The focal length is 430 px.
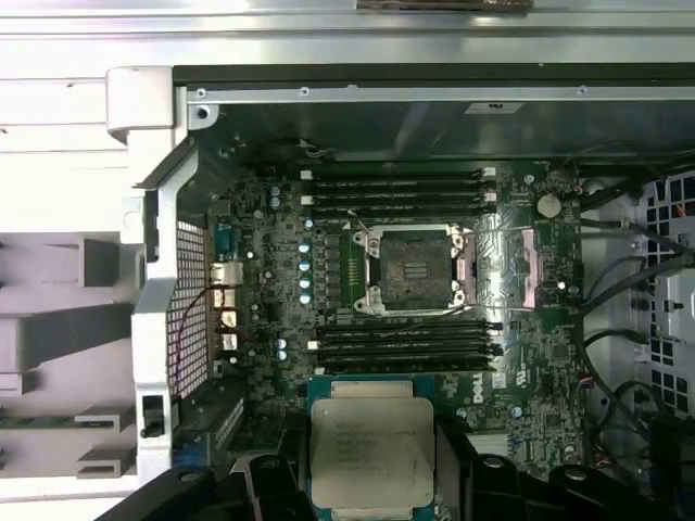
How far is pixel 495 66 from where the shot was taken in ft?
0.691

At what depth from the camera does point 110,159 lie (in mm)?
372

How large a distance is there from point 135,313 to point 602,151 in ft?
1.177

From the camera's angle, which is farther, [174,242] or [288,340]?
[288,340]

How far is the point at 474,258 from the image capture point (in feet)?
1.143

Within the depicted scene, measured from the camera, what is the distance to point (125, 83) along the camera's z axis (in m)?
0.205

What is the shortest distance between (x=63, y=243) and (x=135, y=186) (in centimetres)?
16.6

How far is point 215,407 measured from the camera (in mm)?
287

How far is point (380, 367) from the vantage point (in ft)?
1.168

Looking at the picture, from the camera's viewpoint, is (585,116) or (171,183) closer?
(171,183)

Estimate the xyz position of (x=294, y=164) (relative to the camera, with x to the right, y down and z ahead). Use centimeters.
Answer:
(-4.2, -8.5, 35.8)

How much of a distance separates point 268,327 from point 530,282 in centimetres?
20.5

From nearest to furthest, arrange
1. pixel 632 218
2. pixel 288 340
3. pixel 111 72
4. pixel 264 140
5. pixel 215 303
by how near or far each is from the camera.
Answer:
pixel 111 72
pixel 264 140
pixel 215 303
pixel 288 340
pixel 632 218

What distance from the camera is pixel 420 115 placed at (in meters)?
0.247

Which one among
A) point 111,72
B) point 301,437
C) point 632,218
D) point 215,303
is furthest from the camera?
point 632,218

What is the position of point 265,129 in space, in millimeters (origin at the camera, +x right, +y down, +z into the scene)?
(-50, -85, 266)

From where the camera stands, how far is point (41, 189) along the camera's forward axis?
0.370m

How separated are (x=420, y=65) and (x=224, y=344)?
24.4 centimetres

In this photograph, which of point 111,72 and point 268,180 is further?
point 268,180

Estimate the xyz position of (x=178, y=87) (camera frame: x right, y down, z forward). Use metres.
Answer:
(-0.081, -0.087, 0.208)

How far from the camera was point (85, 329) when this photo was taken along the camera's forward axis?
0.296m

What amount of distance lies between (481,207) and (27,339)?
322 millimetres
